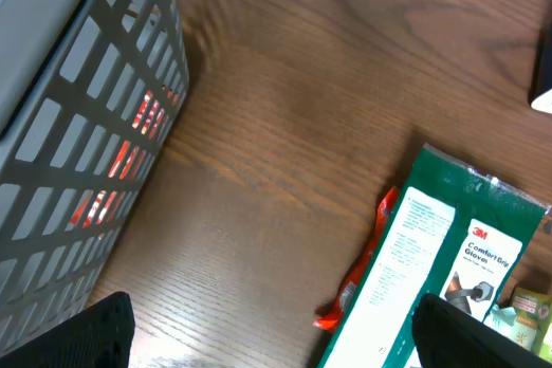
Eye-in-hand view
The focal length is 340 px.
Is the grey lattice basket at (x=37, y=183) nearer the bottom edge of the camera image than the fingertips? no
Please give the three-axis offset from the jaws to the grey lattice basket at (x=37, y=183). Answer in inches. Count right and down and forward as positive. [-4.0, -0.4, 2.5]
